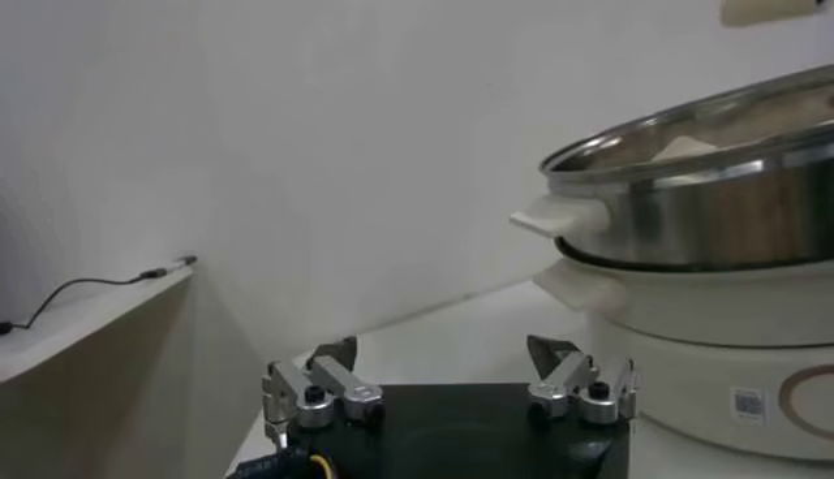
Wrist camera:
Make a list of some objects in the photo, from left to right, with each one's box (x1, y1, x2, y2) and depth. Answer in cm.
- white shelf: [0, 267, 193, 383]; 49.5 cm
- white shelf: [228, 281, 834, 479]; 58.8 cm

